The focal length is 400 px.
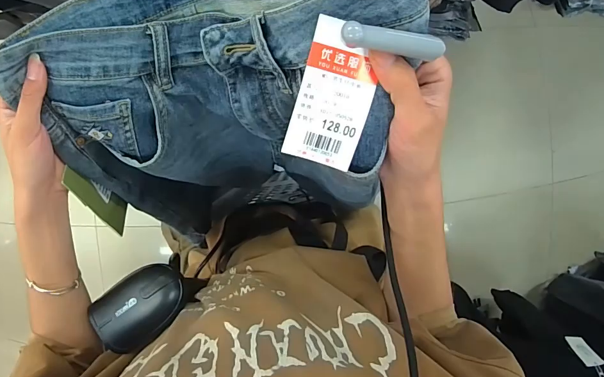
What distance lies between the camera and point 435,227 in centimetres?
30.0

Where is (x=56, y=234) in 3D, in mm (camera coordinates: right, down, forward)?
(-203, 46, 287)

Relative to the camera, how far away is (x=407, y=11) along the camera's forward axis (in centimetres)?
20.1

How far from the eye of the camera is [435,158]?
0.251 metres

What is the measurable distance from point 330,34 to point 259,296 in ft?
0.705

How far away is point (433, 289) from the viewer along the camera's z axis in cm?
32.8

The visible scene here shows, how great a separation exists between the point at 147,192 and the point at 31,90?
19.9 centimetres

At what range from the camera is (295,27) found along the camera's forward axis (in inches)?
8.58

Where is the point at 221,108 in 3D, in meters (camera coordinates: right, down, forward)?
(-0.067, -0.067, 0.322)

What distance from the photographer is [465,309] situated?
100.1 cm

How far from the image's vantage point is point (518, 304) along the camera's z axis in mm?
1019

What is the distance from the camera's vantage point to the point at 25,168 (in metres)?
0.236

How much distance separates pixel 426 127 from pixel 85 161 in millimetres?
259

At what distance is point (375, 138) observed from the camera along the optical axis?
0.246 metres

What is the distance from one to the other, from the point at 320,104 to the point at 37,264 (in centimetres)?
26.6

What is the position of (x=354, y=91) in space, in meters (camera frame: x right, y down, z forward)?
(0.033, -0.056, 0.230)
